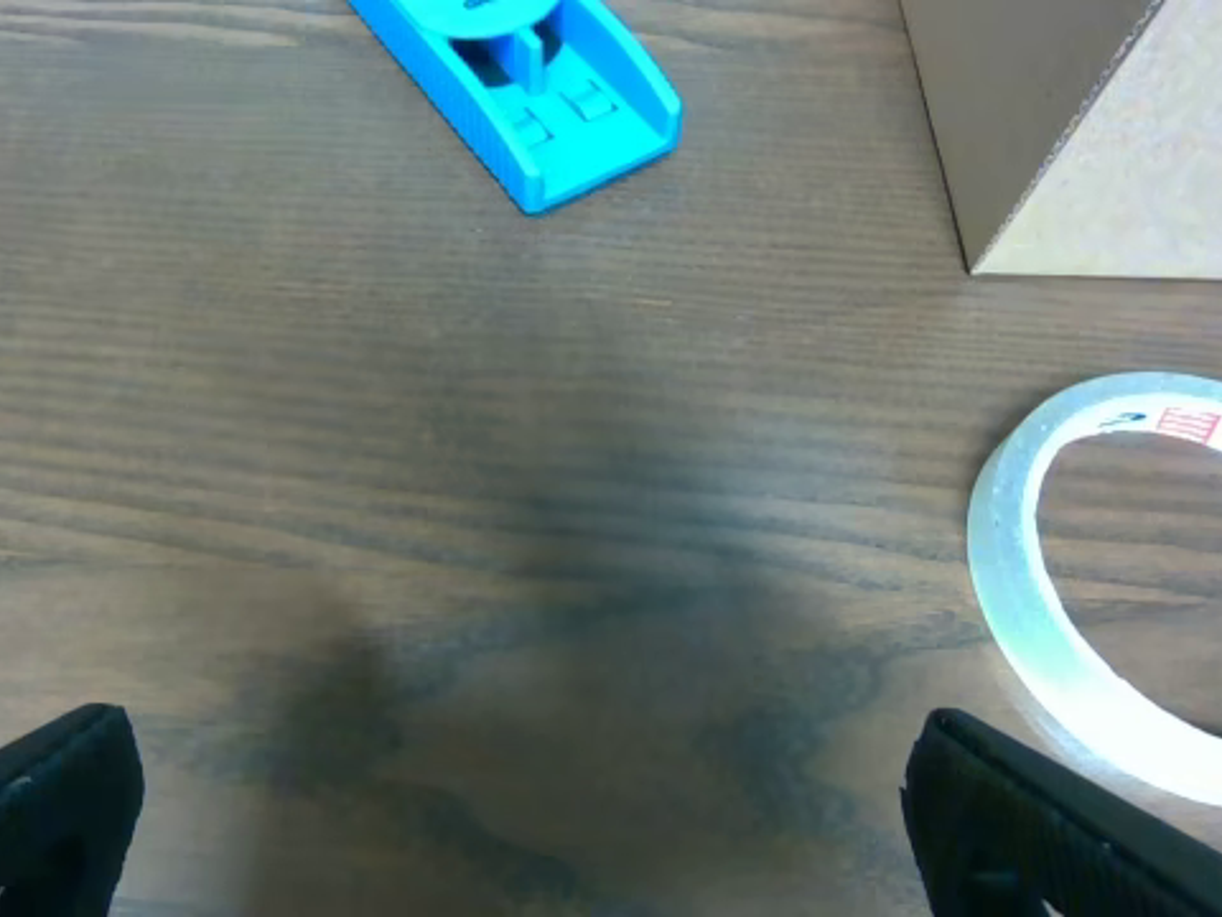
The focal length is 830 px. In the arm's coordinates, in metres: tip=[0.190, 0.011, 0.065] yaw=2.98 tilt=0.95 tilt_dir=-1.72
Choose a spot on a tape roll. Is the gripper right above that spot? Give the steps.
Tape roll: pixel (1218, 773)
Spot straight below the gripper: (518, 813)
Error right in the picture ≈ 0.132 m
Error up in the picture ≈ 0.006 m
Picture right, in the arm's axes = (cos(yaw), sin(yaw)) = (cos(2.98), sin(2.98)) = (-0.987, 0.161)
Picture up, in the arm's axes = (-sin(yaw), cos(yaw)) = (-0.161, -0.987)
Move = error right × picture right + error up × picture up = 0.132 × (-0.987, 0.161) + 0.006 × (-0.161, -0.987) = (-0.131, 0.015) m
Goal = tip + move = (0.190, 0.011) + (-0.131, 0.015) = (0.059, 0.026) m
Length of the move = √((-0.131)² + 0.015²) = 0.132 m
Lined up (within 0.02 m)? 0.132 ≥ 0.02, so no
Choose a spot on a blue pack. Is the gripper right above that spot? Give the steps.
Blue pack: pixel (535, 72)
Spot straight below the gripper: (518, 813)
Error right in the picture ≈ 0.005 m
Error up in the picture ≈ 0.195 m
Picture right, in the arm's axes = (cos(yaw), sin(yaw)) = (cos(2.98), sin(2.98)) = (-0.987, 0.161)
Picture up, in the arm's axes = (-sin(yaw), cos(yaw)) = (-0.161, -0.987)
Move = error right × picture right + error up × picture up = 0.005 × (-0.987, 0.161) + 0.195 × (-0.161, -0.987) = (-0.036, -0.192) m
Goal = tip + move = (0.190, 0.011) + (-0.036, -0.192) = (0.154, -0.181) m
Length of the move = √((-0.036)² + (-0.192)²) = 0.195 m
Lined up (within 0.02 m)? 0.195 ≥ 0.02, so no
